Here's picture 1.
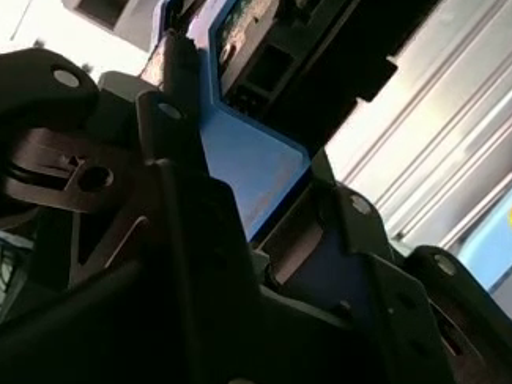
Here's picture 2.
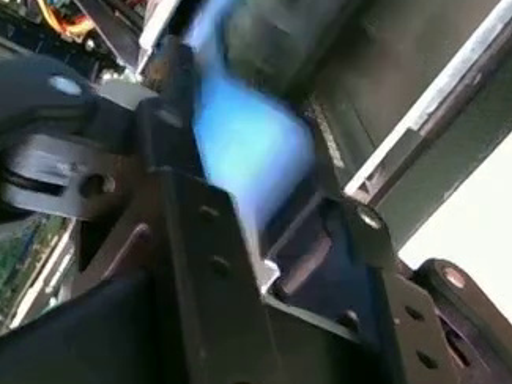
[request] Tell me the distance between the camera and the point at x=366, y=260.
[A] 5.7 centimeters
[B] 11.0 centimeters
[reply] [B] 11.0 centimeters
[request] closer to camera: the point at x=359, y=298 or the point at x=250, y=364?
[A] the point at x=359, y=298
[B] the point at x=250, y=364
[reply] [B] the point at x=250, y=364
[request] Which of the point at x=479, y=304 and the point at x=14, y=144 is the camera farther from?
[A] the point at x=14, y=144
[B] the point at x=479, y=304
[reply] [B] the point at x=479, y=304
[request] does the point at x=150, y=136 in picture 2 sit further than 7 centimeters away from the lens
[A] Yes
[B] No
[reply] [A] Yes
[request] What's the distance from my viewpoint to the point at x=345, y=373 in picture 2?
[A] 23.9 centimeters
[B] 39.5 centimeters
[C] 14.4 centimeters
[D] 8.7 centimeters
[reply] [D] 8.7 centimeters
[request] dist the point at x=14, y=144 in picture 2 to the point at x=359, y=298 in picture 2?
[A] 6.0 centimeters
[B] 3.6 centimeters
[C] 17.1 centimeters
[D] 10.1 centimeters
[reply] [A] 6.0 centimeters
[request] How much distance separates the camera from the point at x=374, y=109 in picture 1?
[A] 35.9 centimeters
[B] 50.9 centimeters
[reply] [B] 50.9 centimeters
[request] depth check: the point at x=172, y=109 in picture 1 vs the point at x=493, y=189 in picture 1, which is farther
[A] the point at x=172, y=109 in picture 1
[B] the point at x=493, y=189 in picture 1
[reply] [B] the point at x=493, y=189 in picture 1
